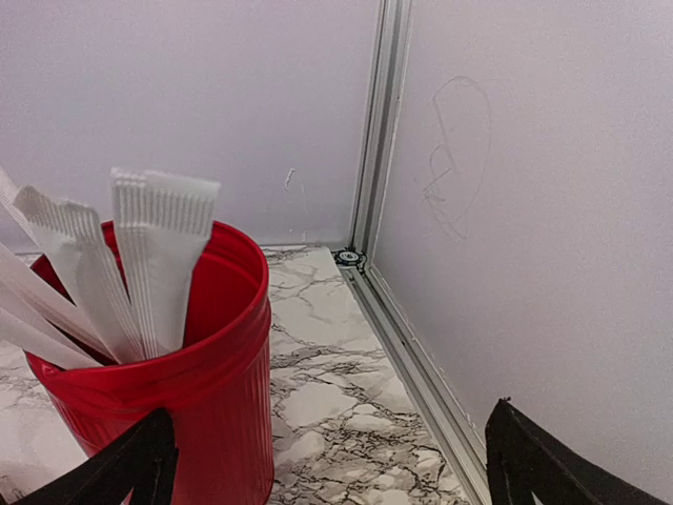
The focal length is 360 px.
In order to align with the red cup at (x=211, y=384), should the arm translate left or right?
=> left
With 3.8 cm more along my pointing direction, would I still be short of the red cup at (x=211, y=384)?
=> no
